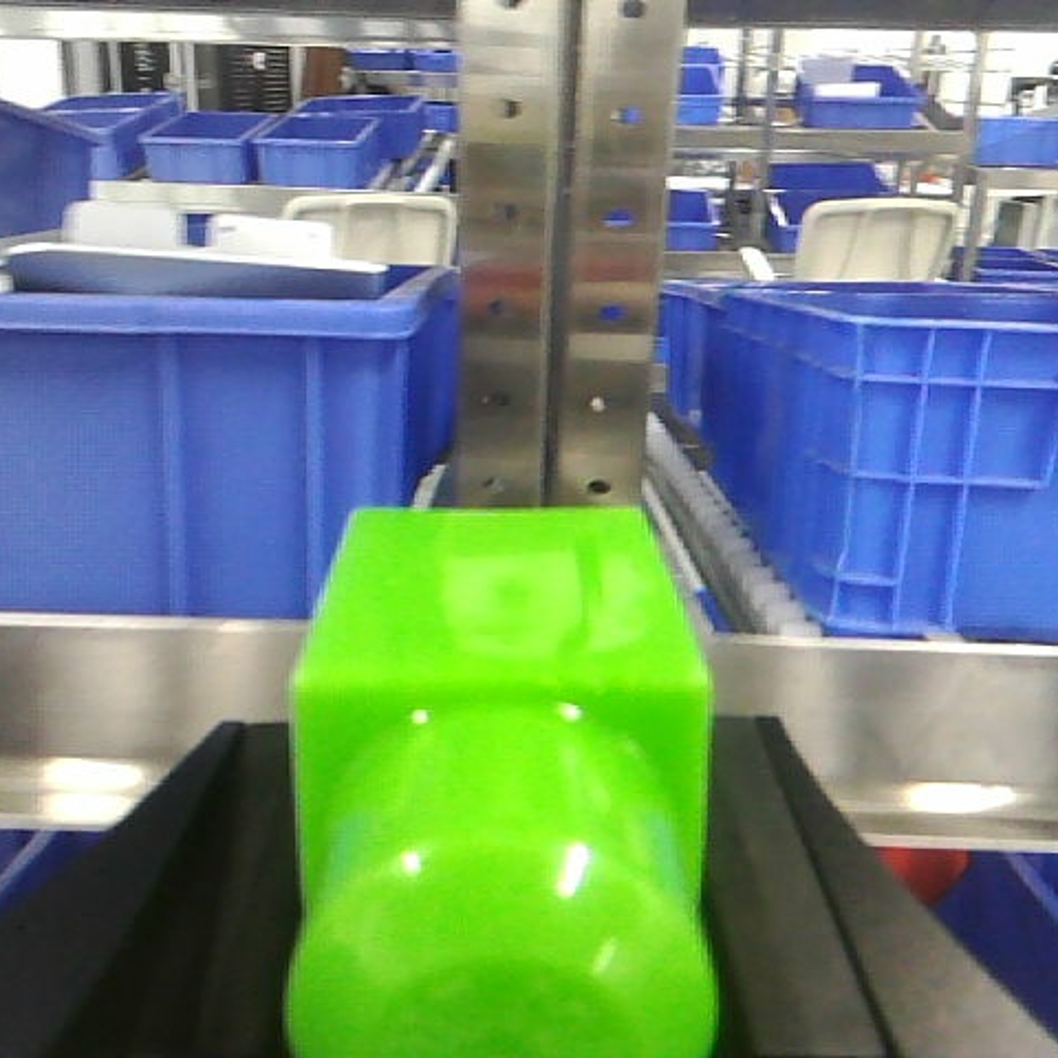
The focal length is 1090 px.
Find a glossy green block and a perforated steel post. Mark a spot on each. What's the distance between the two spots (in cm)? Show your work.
Glossy green block: pixel (501, 772), depth ~ 7.9 cm
Perforated steel post: pixel (549, 252), depth ~ 57.2 cm
Difference across the image ~ 14.5 cm
Depth difference = 57.2 - 7.9 = 49.3 cm
Straight-line distance = sqrt(difference across the image**2 + depth difference**2) = sqrt(14.5**2 + 49.3**2) = 51.4 cm
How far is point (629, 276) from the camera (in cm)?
57.2
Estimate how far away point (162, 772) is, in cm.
51.8
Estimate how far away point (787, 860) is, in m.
0.087
